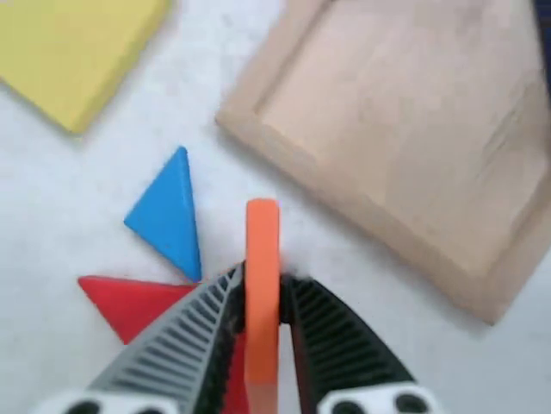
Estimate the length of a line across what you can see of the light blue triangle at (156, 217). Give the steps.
True span ~ 2.7 cm
Opposite edges: (124, 222), (195, 213)
Apparent span = sqrt((195 - 124)**2 + (222 - 213)**2) = 72 px
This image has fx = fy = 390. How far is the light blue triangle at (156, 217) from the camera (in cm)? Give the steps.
Depth = focal length * true span / apparent span = 390 * 2.7 / 72 = 14.6 cm
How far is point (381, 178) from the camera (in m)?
0.145
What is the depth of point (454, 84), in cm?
14.4
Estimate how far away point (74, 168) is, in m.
0.151
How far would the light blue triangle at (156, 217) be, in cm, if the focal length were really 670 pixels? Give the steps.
Depth = focal length * true span / apparent span = 670 * 2.7 / 72 = 25.1 cm
